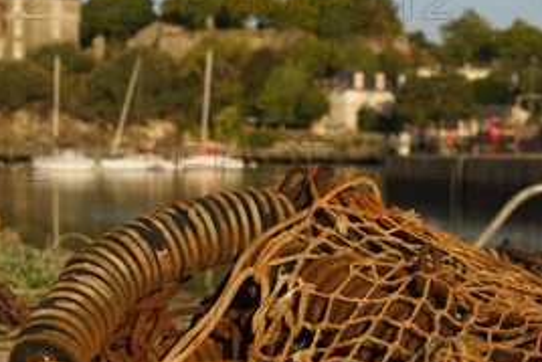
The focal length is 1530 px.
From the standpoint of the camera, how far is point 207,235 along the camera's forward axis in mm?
4681

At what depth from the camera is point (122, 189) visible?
3014 inches

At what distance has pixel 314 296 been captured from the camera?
4.33 meters

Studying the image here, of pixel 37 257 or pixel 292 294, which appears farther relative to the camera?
pixel 37 257

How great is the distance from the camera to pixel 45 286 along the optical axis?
49.1 ft

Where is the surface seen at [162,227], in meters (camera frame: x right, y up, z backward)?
(-0.33, -0.14, -4.69)

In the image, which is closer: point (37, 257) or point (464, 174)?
point (37, 257)

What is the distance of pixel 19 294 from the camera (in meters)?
14.4

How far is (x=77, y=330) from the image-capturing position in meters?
4.43

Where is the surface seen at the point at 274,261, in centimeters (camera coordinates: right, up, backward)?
(1, -24, -445)

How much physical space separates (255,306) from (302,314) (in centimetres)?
30

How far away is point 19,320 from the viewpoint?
12.2 metres

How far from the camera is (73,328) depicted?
4.42 m

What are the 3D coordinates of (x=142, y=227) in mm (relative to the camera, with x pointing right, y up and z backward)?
(-392, -143, -4703)

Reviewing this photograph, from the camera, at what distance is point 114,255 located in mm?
4640

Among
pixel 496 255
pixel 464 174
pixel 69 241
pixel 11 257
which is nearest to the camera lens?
pixel 496 255

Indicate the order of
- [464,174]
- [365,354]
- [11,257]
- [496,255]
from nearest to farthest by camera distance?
[365,354] → [496,255] → [11,257] → [464,174]

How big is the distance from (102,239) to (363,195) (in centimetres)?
81

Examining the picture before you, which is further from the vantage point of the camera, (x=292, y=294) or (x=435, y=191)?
(x=435, y=191)

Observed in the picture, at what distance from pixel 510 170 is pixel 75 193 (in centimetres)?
2188

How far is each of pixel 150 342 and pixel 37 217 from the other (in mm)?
41297

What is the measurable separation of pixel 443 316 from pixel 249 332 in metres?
0.65

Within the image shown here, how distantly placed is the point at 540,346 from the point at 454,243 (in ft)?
2.46
